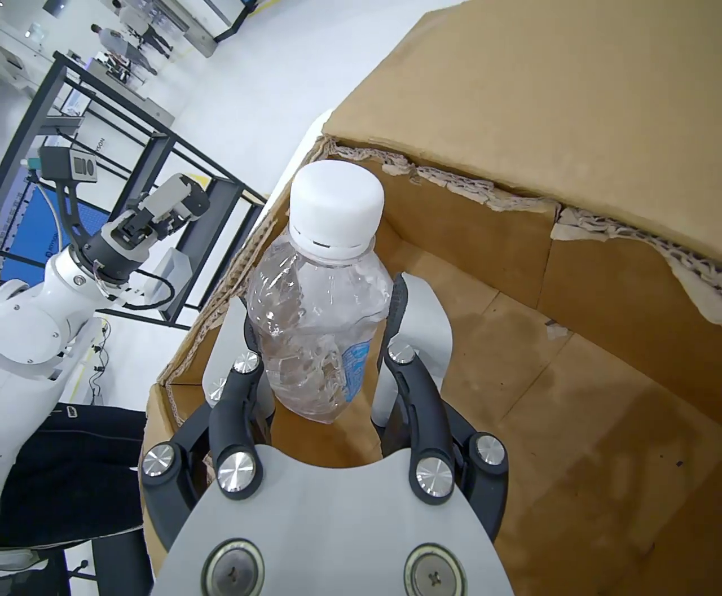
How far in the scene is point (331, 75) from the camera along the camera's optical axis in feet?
5.71

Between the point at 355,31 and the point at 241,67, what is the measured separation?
159.8cm

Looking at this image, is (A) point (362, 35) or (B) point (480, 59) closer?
(B) point (480, 59)

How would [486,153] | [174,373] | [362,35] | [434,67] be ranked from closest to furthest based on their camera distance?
[486,153] < [434,67] < [174,373] < [362,35]

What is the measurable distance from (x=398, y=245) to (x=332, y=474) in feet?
0.88

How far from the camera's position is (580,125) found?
0.312 feet

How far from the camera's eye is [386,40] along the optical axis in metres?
1.53

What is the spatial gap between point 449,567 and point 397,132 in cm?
17.1

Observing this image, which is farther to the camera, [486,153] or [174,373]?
[174,373]

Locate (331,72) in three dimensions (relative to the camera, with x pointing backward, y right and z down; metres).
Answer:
(-1.752, -0.087, -1.476)

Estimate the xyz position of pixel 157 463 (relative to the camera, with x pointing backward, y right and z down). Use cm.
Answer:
(-7.0, -4.9, 4.4)

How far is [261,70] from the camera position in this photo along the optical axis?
2.41 m

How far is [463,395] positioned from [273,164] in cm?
194.1

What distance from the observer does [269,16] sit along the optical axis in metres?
2.78

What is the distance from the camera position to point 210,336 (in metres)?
0.22

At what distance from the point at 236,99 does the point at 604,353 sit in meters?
3.23

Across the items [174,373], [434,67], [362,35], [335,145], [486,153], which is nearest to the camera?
[486,153]

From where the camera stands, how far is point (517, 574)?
0.18 m

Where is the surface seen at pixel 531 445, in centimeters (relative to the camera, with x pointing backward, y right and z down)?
(-20.3, 14.6, 11.8)

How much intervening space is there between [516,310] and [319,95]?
204.8 cm

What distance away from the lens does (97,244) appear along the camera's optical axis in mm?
300

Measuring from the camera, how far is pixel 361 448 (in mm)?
276
